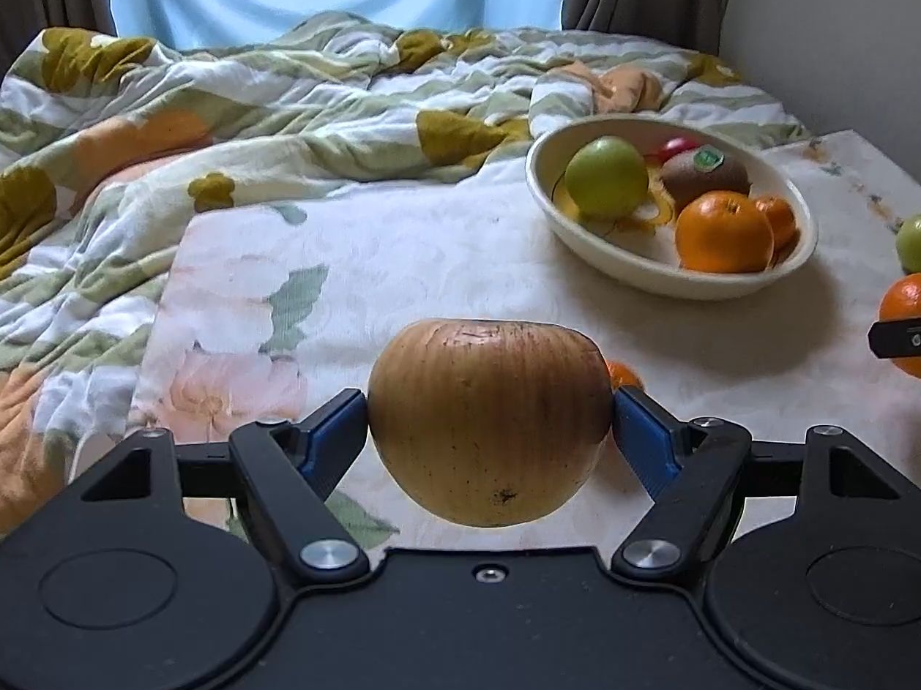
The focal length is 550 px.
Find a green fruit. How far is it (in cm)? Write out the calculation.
Location: (605, 173)
Edges: (585, 145), (630, 213)
Apparent span = sqrt((630 - 585)^2 + (213 - 145)^2) = 82 px
Physical span ≈ 5.0 cm
Distance from the camera = focal length * physical span / apparent span = 550 * 5.0 / 82 = 33.5 cm
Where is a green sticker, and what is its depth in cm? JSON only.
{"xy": [707, 156], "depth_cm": 33.4}
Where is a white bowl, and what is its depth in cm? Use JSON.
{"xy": [646, 133], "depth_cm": 40.9}
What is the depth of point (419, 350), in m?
0.129
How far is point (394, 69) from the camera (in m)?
1.056
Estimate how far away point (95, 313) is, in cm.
51.7
